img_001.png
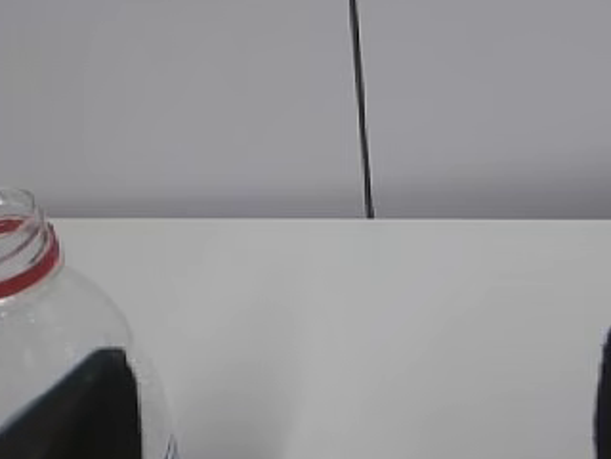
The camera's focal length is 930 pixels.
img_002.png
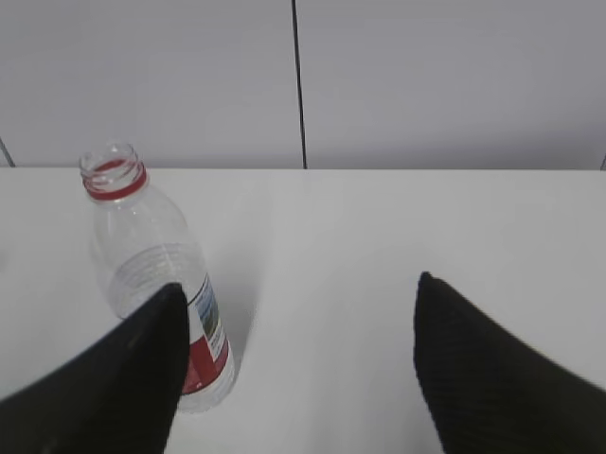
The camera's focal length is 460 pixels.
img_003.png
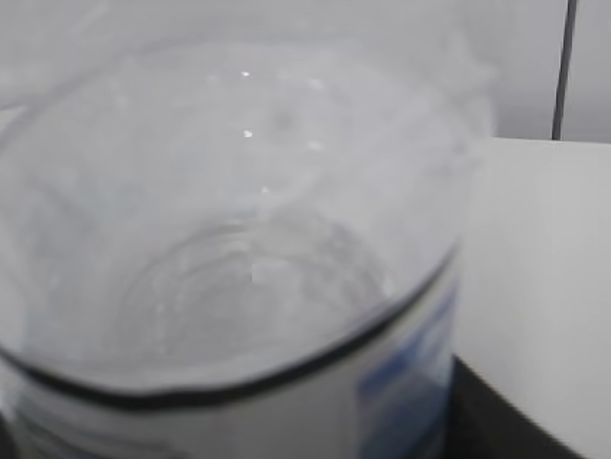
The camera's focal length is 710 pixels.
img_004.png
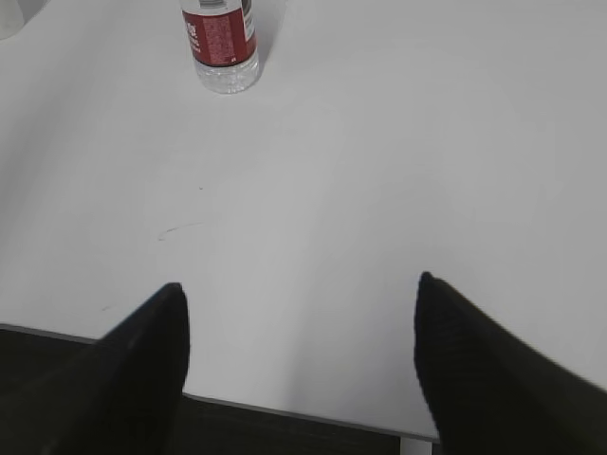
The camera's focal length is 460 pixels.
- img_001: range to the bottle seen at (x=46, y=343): 28 cm
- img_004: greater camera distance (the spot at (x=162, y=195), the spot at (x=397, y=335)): the spot at (x=162, y=195)
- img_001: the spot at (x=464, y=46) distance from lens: 55 cm
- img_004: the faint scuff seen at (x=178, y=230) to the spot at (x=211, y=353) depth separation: 5 cm
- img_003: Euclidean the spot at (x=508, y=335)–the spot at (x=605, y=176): 11 cm
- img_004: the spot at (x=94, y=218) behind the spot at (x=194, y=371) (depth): 7 cm
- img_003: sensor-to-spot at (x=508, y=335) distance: 26 cm
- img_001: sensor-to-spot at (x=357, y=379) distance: 50 cm
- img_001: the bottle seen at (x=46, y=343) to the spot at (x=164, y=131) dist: 35 cm
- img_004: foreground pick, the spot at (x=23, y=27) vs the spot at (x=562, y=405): the spot at (x=562, y=405)
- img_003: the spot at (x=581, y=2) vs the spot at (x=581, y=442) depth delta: 10 cm
